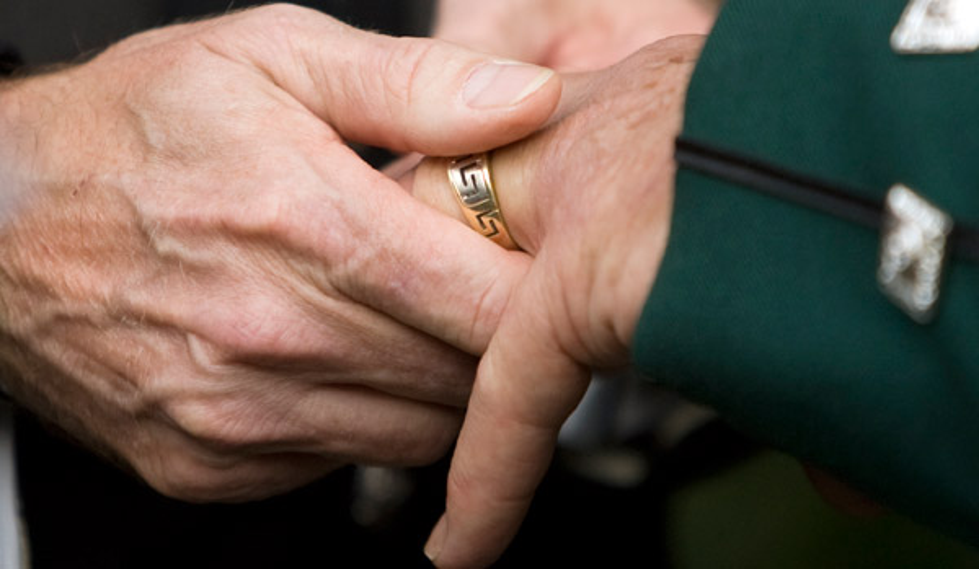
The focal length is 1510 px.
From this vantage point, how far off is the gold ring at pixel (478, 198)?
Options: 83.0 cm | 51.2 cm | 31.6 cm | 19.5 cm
31.6 cm

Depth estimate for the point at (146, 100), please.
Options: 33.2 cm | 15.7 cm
33.2 cm

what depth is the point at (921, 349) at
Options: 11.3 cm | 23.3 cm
23.3 cm

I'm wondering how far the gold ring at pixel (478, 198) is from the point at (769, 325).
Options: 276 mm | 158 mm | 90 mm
90 mm

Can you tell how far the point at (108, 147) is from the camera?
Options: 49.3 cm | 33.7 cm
33.7 cm

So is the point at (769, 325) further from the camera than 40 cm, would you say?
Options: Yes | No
No

